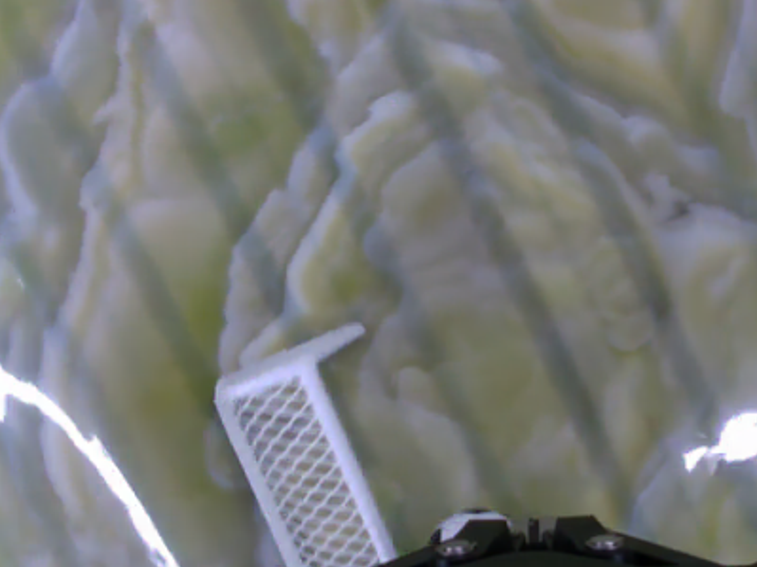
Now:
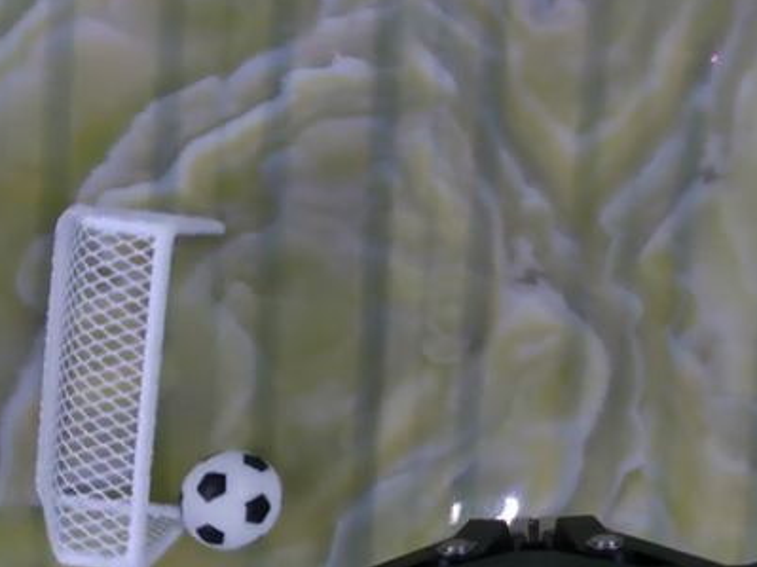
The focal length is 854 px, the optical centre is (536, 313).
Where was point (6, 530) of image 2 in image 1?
out of view
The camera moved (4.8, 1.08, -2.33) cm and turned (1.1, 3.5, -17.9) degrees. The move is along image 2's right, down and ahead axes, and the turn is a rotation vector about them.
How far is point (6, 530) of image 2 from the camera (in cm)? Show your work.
Same point in image 1: out of view, so can't triangulate
Estimated depth ~ 33.3 cm
